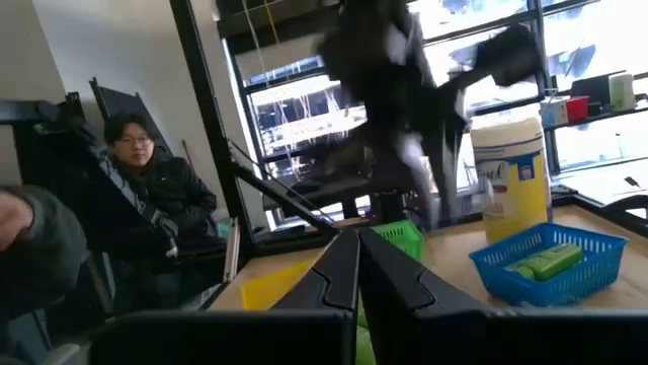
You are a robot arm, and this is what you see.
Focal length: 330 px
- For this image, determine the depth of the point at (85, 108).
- Approx. 2.48 m
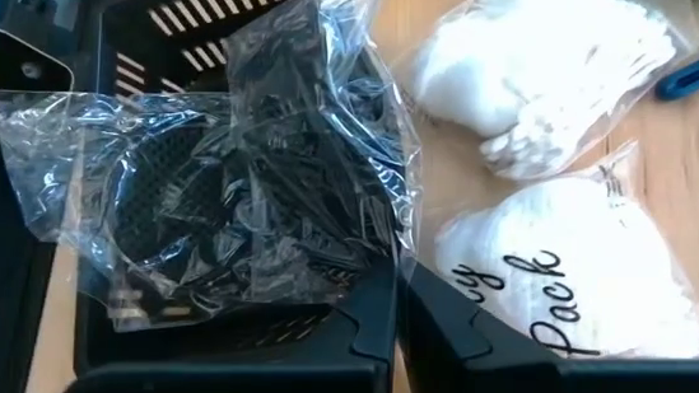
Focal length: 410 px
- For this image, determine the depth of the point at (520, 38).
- Approx. 0.15 m
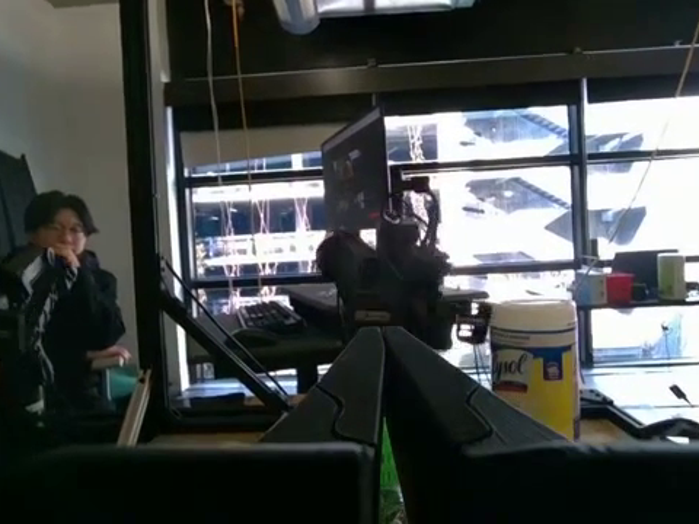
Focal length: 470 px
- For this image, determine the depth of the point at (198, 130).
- Approx. 3.63 m
